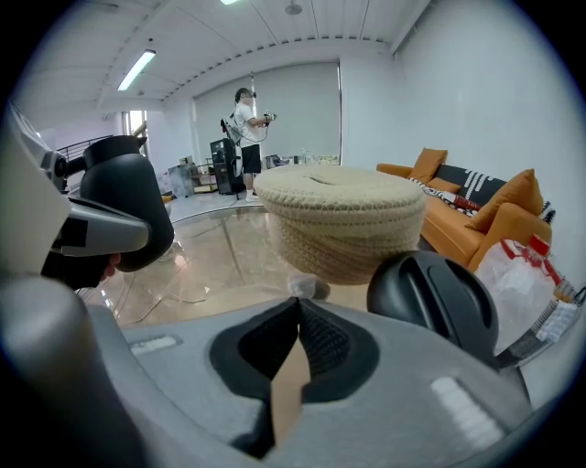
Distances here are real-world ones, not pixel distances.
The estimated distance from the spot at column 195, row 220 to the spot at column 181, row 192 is 371.2 centimetres.
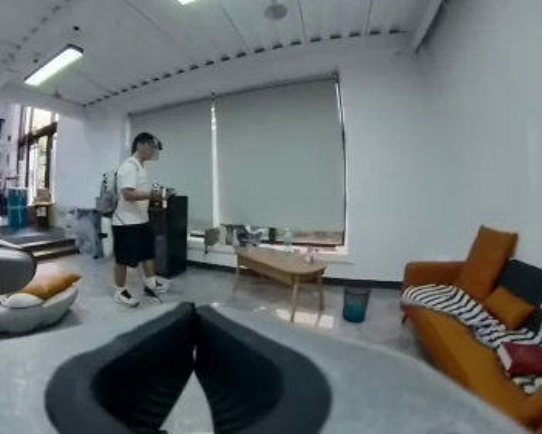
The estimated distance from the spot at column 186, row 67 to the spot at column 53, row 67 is 178.9 centimetres.
